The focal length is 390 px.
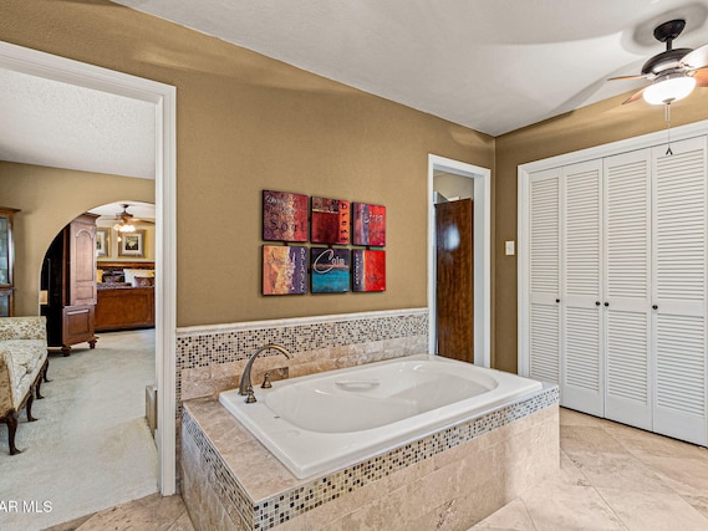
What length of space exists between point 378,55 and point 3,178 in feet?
15.7

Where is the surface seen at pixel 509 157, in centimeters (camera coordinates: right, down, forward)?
(147, -102, 362)

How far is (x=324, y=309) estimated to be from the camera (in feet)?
8.69

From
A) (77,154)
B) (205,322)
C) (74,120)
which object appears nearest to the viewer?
(205,322)

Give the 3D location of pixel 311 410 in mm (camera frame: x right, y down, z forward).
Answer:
(-233, 810, 2159)

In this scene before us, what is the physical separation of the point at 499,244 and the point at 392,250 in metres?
1.29

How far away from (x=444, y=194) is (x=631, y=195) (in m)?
1.97

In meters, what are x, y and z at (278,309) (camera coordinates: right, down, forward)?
(-0.47, 0.27, 2.45)

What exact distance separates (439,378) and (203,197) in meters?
1.87

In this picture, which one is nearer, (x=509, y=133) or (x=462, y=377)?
(x=462, y=377)

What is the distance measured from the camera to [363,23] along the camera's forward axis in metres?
2.05

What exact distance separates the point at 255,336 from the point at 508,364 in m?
2.47

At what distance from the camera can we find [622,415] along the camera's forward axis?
9.27 ft

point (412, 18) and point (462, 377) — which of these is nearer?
point (412, 18)

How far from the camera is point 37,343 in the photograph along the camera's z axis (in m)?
3.72

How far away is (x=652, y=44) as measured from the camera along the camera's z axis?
2.18m

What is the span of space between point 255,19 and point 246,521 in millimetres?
2257

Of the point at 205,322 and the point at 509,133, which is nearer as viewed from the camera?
the point at 205,322

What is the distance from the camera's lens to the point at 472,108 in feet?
10.2

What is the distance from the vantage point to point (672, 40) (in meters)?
2.11

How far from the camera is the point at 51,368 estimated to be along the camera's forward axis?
4.72 m

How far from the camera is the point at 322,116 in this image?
2645mm

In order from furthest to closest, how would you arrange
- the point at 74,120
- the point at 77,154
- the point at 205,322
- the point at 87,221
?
the point at 87,221 > the point at 77,154 > the point at 74,120 > the point at 205,322
